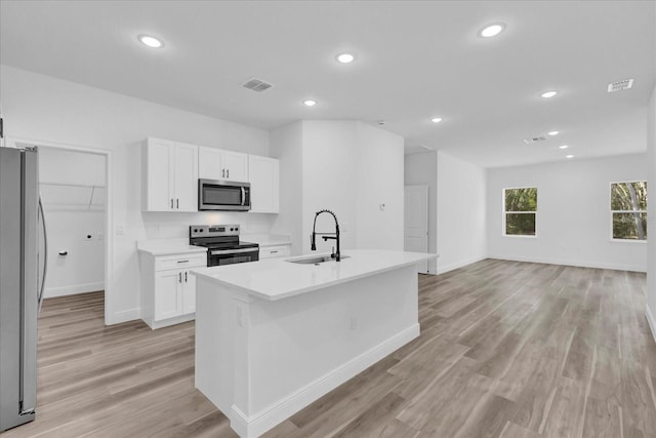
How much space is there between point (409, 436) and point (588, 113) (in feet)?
16.3

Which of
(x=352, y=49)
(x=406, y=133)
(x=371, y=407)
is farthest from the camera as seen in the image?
(x=406, y=133)

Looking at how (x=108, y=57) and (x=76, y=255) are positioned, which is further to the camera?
(x=76, y=255)

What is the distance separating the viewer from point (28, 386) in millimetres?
2027

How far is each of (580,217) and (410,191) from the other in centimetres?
461

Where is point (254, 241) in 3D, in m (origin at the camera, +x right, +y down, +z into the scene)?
(-1.18, 0.36, 5.09)

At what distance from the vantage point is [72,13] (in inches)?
91.5

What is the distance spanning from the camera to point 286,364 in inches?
81.3

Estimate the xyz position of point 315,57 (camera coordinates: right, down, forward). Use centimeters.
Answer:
(-12, -150, 294)

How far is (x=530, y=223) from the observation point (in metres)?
8.94

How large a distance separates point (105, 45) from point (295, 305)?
2.78 metres

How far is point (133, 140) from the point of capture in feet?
13.1

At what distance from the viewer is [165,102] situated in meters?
4.09

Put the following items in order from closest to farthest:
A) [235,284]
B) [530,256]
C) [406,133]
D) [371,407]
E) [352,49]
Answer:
1. [235,284]
2. [371,407]
3. [352,49]
4. [406,133]
5. [530,256]

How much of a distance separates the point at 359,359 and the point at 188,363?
1.53m

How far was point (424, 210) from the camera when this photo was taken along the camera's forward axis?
7062 millimetres

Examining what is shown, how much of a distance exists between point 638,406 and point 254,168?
469 centimetres

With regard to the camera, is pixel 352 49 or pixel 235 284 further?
pixel 352 49

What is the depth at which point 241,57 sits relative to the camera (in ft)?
9.68

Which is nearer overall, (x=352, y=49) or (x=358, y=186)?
(x=352, y=49)

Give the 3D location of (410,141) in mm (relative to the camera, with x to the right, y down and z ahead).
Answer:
(1599, -1509, 6121)

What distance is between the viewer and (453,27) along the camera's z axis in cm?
246

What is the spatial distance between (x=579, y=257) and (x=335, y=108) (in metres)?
7.81
